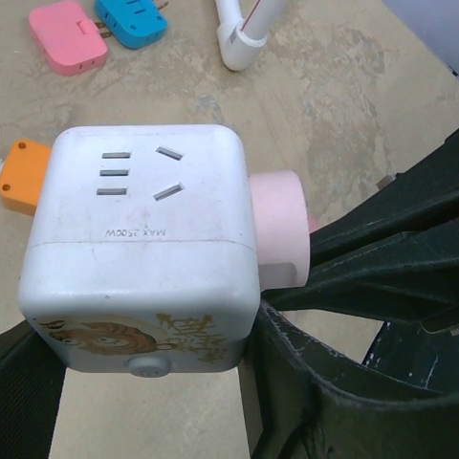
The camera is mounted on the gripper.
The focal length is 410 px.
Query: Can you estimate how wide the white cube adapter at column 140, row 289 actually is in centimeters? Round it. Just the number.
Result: 8
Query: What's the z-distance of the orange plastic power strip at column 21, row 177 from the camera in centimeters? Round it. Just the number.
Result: 31
